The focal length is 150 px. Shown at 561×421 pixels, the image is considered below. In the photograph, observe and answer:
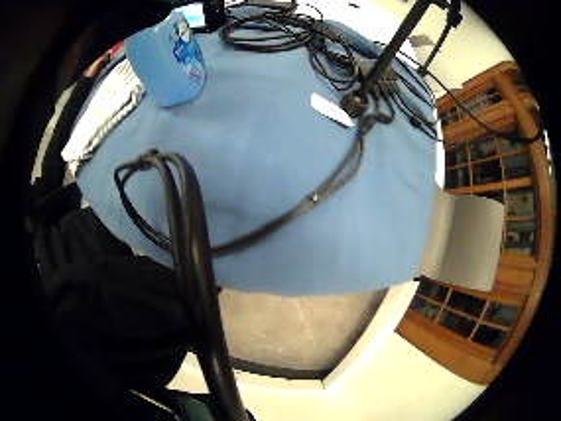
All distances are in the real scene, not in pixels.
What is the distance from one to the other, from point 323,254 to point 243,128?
0.15 meters

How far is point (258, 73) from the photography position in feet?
0.47

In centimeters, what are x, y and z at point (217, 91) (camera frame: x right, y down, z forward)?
(-7.7, -14.2, 13.8)

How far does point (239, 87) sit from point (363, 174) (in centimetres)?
17.9

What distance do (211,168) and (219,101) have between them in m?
0.08

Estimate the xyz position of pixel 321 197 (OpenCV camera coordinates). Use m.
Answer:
(0.040, -0.012, 0.140)

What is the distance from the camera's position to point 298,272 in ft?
0.47

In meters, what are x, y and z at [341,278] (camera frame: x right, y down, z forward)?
(0.066, 0.075, 0.146)

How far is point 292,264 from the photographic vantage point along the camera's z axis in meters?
0.14

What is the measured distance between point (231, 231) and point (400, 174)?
8.64 inches

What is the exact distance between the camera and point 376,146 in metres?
0.16

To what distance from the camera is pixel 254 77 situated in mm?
142

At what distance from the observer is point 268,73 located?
0.473ft

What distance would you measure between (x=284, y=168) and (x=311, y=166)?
1.09 inches

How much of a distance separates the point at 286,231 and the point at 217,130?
5.01 inches

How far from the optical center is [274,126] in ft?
0.47

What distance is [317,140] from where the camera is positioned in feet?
0.48

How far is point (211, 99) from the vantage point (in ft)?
0.45
